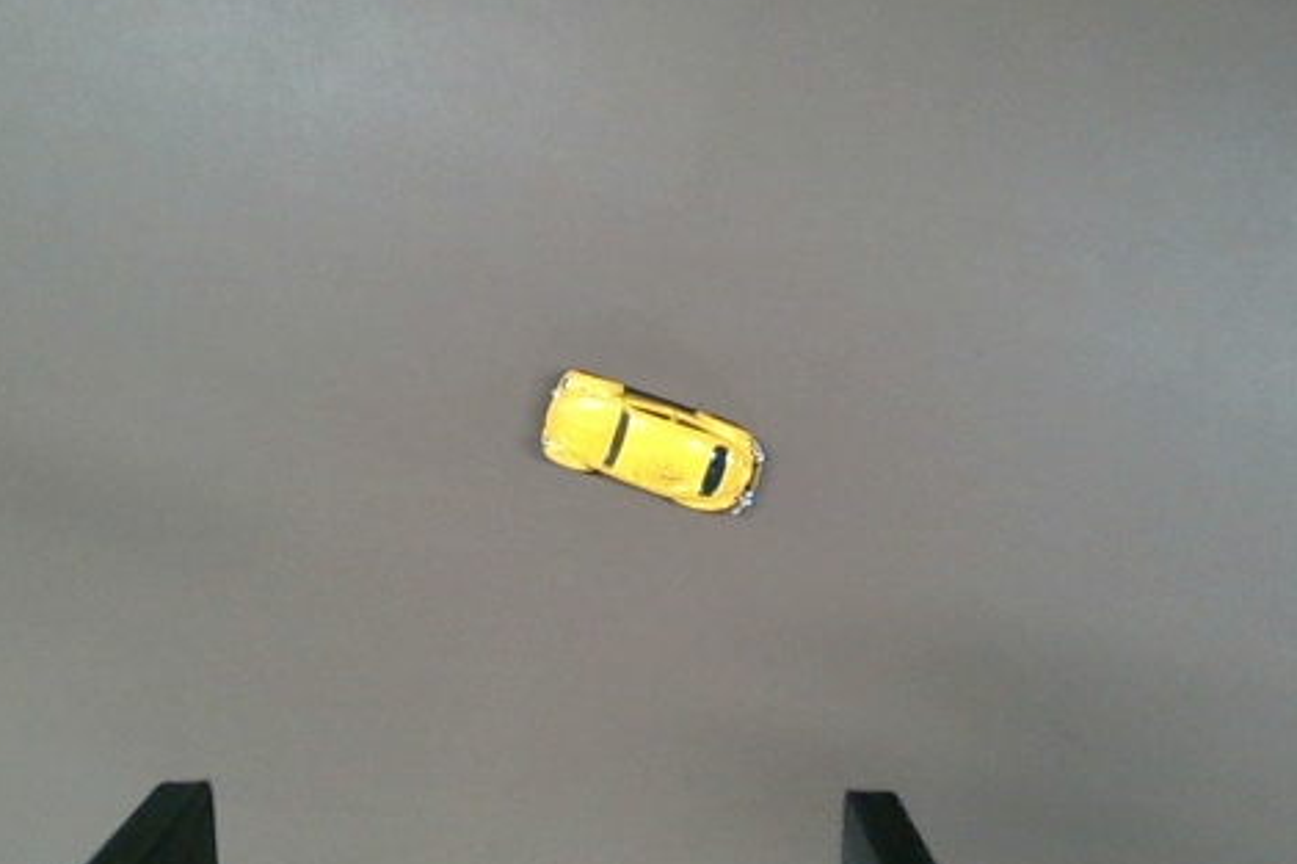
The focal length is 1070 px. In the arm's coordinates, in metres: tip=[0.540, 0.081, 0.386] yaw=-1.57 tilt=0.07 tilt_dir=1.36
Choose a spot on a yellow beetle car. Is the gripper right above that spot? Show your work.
Yellow beetle car: pixel (641, 440)
Where the gripper would land: (629, 473)
Gap right in the picture ≈ 0.006 m
Gap up in the picture ≈ 0.016 m
Picture right, in the arm's axes = (cos(yaw), sin(yaw)) = (cos(-1.57), sin(-1.57)) = (0.001, -1.000)
Picture up, in the arm's axes = (-sin(yaw), cos(yaw)) = (1.000, 0.001)
Move = gap right × picture right + gap up × picture up = 0.006 × (0.001, -1.000) + 0.016 × (1.000, 0.001) = (0.016, -0.006) m
Target = tip + move = (0.540, 0.081) + (0.016, -0.006) = (0.556, 0.075) m
Length of the move = √(0.016² + (-0.006)²) = 0.017 m
Lined up (within 0.02 m)? 0.017 < 0.02, so yes
